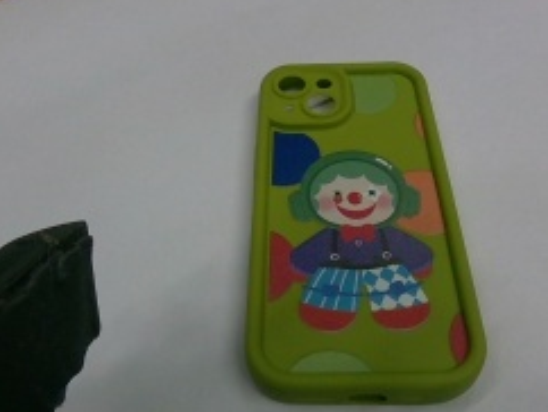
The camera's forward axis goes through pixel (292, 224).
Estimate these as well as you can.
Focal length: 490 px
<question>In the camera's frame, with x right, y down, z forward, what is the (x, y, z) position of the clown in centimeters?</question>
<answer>(2.4, 1.1, 17.2)</answer>
